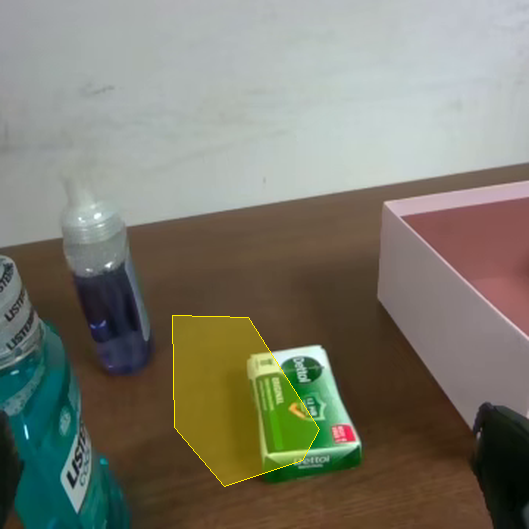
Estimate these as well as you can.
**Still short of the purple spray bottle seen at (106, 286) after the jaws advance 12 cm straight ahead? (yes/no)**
Yes.

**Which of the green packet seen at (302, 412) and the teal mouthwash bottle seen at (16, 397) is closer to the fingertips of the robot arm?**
The teal mouthwash bottle.

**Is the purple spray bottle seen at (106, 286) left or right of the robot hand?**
Left.

